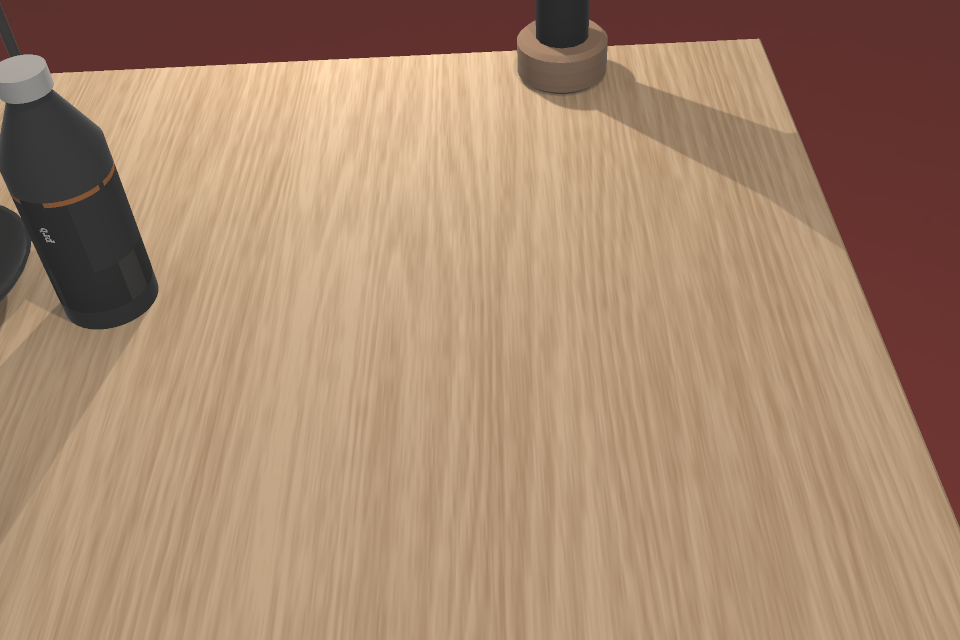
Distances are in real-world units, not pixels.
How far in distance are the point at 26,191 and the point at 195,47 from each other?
6.770 ft

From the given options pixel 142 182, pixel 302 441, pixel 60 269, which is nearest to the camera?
pixel 302 441

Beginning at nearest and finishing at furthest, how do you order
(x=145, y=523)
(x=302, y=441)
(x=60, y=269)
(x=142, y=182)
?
(x=145, y=523) < (x=302, y=441) < (x=60, y=269) < (x=142, y=182)

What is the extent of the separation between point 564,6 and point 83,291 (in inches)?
16.34

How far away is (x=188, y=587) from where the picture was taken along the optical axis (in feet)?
1.720

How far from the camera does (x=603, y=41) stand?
82.7 centimetres

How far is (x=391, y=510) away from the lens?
21.73 inches

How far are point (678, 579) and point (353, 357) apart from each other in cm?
24.0

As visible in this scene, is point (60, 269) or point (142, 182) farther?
point (142, 182)

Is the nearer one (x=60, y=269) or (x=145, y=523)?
(x=145, y=523)

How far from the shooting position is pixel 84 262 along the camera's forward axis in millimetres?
624

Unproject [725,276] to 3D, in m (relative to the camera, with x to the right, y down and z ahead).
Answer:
(0.161, -0.028, 0.671)

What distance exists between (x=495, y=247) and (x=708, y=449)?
214mm

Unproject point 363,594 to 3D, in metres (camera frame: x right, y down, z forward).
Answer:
(-0.059, 0.138, 0.516)

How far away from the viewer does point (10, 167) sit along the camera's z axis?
1.906ft

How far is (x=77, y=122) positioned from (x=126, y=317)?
0.135 m

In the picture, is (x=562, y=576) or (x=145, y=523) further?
(x=145, y=523)

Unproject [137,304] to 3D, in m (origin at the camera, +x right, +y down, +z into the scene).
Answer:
(-0.222, -0.010, 0.665)

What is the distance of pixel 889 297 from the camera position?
1778mm

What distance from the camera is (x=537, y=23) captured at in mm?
820

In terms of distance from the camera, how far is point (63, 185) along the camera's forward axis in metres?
0.586

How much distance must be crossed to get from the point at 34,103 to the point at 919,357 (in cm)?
148.0

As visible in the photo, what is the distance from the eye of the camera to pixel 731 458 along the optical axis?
0.566m
